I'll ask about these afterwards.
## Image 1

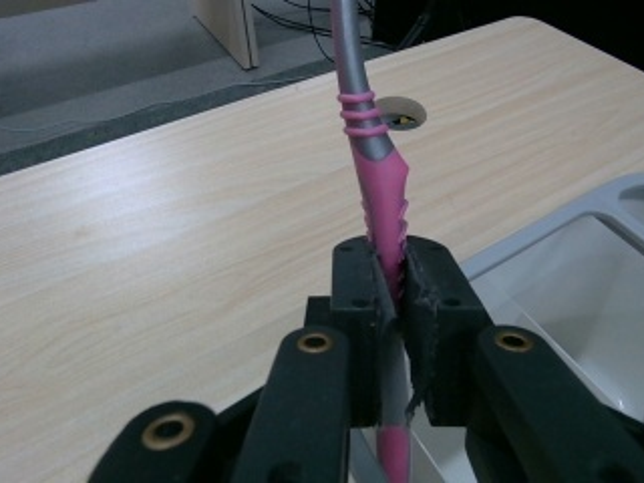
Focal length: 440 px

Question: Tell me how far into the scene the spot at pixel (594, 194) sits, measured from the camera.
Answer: 0.140m

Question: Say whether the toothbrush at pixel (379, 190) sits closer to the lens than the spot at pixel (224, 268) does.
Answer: yes

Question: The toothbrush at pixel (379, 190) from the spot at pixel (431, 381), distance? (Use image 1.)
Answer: 0.039m

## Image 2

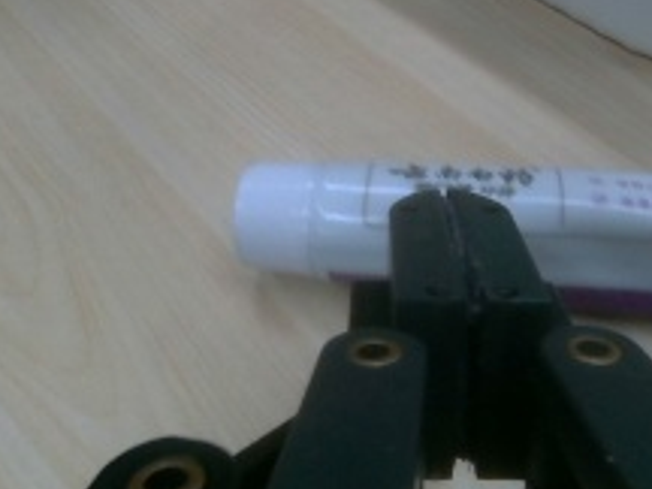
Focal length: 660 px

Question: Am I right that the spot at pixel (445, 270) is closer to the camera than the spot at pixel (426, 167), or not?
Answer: yes

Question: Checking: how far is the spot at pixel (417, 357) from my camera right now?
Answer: 0.071m

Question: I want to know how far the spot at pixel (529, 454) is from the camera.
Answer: 0.076m

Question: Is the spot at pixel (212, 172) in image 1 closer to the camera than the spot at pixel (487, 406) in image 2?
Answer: no

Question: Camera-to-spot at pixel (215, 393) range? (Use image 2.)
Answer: 0.164m

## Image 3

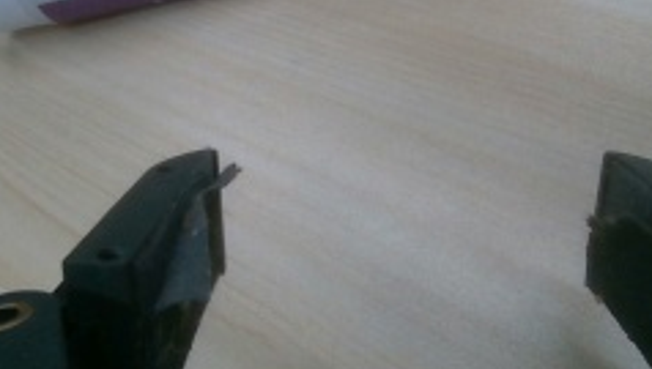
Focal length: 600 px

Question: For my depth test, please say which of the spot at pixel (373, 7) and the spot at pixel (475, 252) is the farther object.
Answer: the spot at pixel (373, 7)

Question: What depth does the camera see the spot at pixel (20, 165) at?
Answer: 0.175m

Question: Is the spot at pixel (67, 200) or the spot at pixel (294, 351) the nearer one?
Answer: the spot at pixel (294, 351)

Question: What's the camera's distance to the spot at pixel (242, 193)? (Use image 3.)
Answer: 0.153m

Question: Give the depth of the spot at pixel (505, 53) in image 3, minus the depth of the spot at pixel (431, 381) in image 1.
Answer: 0.078m

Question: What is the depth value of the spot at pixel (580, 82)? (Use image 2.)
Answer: 0.198m

